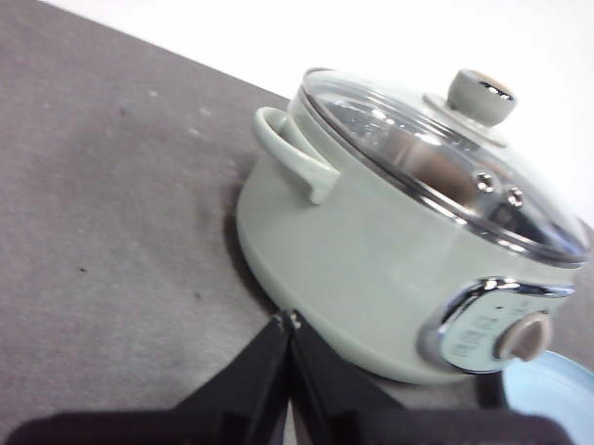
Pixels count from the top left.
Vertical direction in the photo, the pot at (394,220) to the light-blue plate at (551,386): down.
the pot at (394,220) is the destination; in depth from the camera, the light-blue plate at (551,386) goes closer
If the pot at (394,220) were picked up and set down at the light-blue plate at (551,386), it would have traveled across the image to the right.
